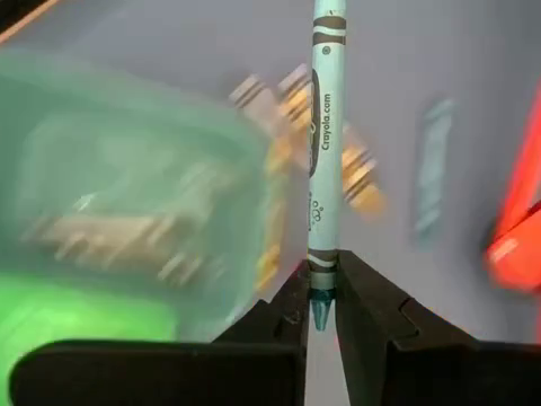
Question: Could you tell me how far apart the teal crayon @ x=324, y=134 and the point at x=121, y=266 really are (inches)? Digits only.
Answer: 6.7

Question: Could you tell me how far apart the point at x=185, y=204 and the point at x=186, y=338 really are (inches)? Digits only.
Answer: 3.3

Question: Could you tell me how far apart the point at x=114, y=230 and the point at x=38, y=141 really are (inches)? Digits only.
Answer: 2.7

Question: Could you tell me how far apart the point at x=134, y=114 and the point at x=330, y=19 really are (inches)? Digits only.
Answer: 6.5

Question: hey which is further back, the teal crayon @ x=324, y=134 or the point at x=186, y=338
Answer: point at x=186, y=338

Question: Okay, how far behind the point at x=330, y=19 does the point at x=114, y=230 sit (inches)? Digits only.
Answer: 5.0

